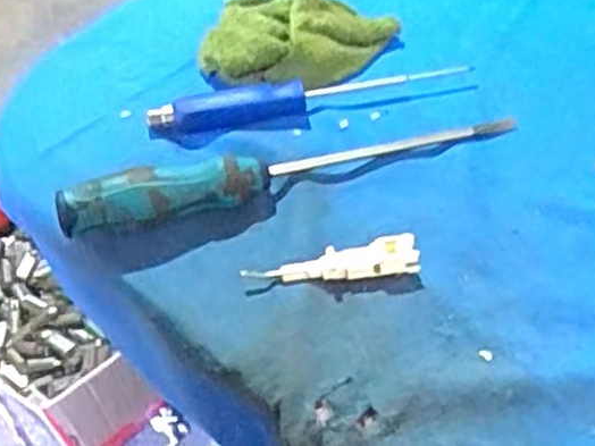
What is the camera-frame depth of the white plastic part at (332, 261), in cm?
40.7
